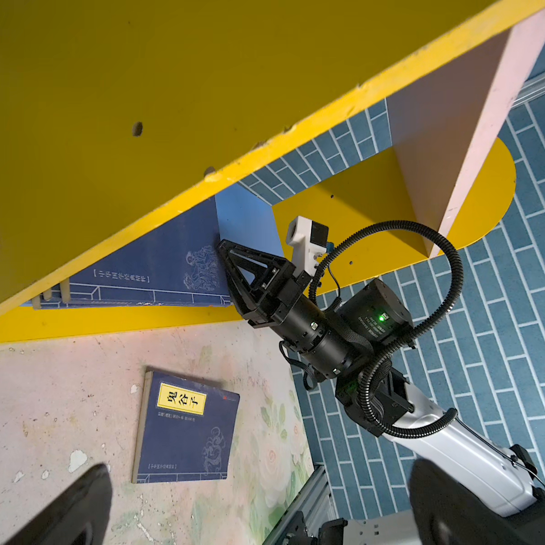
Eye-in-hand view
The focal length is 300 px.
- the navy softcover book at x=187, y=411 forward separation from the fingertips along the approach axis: 11.2 inches
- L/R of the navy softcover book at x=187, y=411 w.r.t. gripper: left
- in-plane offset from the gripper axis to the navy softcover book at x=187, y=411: left: 4.1 inches, down: 10.5 inches
